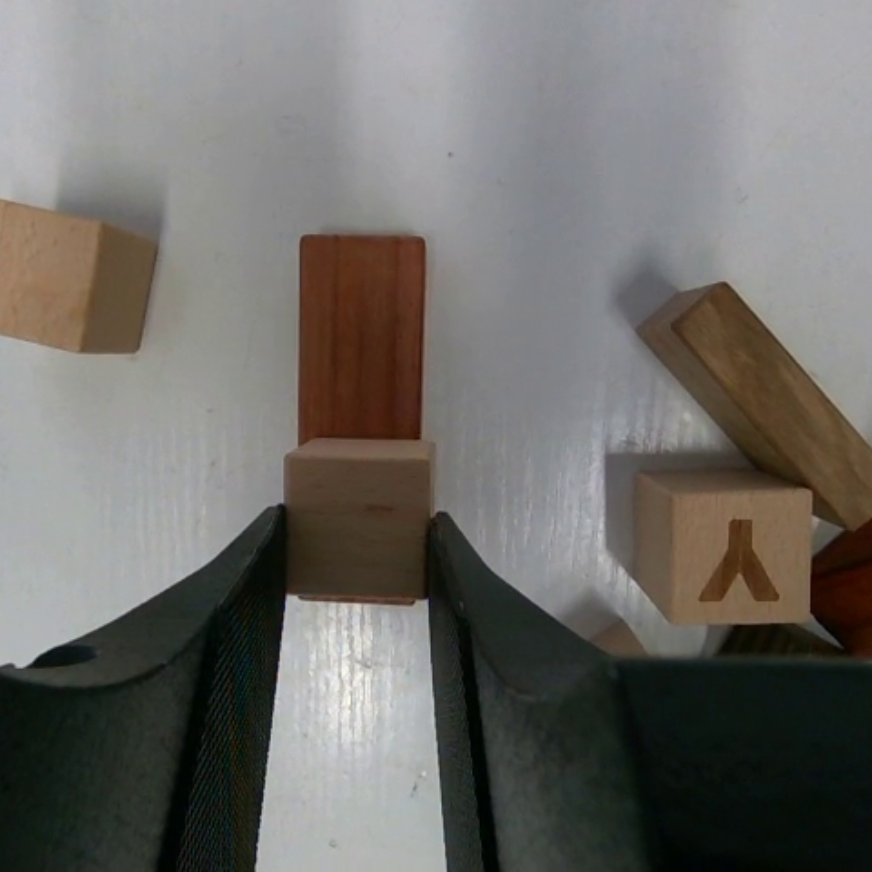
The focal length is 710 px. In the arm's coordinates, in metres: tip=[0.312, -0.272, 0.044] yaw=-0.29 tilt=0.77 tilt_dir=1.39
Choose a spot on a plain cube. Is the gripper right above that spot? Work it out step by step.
Plain cube: pixel (358, 495)
Going straight down, the gripper lands at: (357, 524)
Gap right in the picture ~ 0.001 m
Gap up in the picture ~ 0.008 m
Picture right, in the arm's axes = (cos(yaw), sin(yaw)) = (cos(-0.29), sin(-0.29)) = (0.958, -0.286)
Picture up, in the arm's axes = (-sin(yaw), cos(yaw)) = (0.286, 0.958)
Move = gap right * picture right + gap up * picture up = 0.001 * (0.958, -0.286) + 0.008 * (0.286, 0.958) = (0.003, 0.007) m
Target = tip + move = (0.312, -0.272) + (0.003, 0.007) = (0.315, -0.265) m
Length of the move = sqrt(0.003**2 + 0.007**2) = 0.008 m
Lined up (within 0.02 m)? 0.008 < 0.02, so yes
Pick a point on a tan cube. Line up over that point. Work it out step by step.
Tan cube: pixel (59, 280)
Going straight down, the gripper lands at: (357, 524)
Gap right in the picture ~ -0.069 m
Gap up in the picture ~ 0.052 m
Picture right, in the arm's axes = (cos(yaw), sin(yaw)) = (cos(-0.29), sin(-0.29)) = (0.958, -0.286)
Picture up, in the arm's axes = (-sin(yaw), cos(yaw)) = (0.286, 0.958)
Move = gap right * picture right + gap up * picture up = -0.069 * (0.958, -0.286) + 0.052 * (0.286, 0.958) = (-0.051, 0.070) m
Target = tip + move = (0.312, -0.272) + (-0.051, 0.070) = (0.261, -0.202) m
Length of the move = sqrt((-0.051)**2 + 0.070**2) = 0.087 m
Lined up already (within 0.02 m)? 0.087 >= 0.02, so no
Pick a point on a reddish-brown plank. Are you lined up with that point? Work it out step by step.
Reddish-brown plank: pixel (362, 282)
Going straight down, the gripper lands at: (357, 524)
Gap right in the picture ~ -0.003 m
Gap up in the picture ~ 0.052 m
Picture right, in the arm's axes = (cos(yaw), sin(yaw)) = (cos(-0.29), sin(-0.29)) = (0.958, -0.286)
Picture up, in the arm's axes = (-sin(yaw), cos(yaw)) = (0.286, 0.958)
Move = gap right * picture right + gap up * picture up = -0.003 * (0.958, -0.286) + 0.052 * (0.286, 0.958) = (0.012, 0.051) m
Target = tip + move = (0.312, -0.272) + (0.012, 0.051) = (0.324, -0.221) m
Length of the move = sqrt(0.012**2 + 0.051**2) = 0.052 m
Lined up (within 0.02 m)? 0.052 >= 0.02, so no
